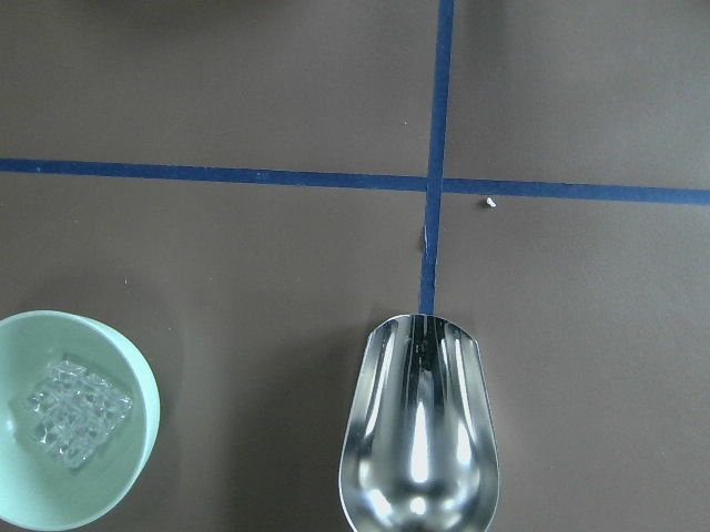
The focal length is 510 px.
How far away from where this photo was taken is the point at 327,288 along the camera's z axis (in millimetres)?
357

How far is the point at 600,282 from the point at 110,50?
38.2 cm

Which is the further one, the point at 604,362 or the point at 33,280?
the point at 33,280

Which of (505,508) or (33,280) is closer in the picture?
(505,508)

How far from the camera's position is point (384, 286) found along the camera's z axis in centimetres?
35.4

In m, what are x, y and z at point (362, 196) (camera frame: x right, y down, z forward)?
(0.004, -0.047, 0.356)

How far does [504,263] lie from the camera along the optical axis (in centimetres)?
34.7

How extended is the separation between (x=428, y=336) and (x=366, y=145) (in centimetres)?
13.7

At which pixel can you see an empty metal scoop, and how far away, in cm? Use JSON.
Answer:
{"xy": [419, 433], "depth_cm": 32.5}

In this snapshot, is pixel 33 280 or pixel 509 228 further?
pixel 33 280

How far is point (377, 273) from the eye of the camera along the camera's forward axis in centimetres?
35.4

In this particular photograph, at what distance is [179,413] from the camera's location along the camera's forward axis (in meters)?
0.366

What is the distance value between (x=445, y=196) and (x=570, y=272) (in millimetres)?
98

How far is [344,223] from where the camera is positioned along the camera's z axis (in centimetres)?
35.7

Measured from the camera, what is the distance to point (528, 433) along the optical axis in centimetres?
34.6

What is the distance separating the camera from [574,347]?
342 mm

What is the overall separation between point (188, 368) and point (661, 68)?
383mm

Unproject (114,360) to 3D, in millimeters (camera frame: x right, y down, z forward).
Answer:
(-167, 67, 354)
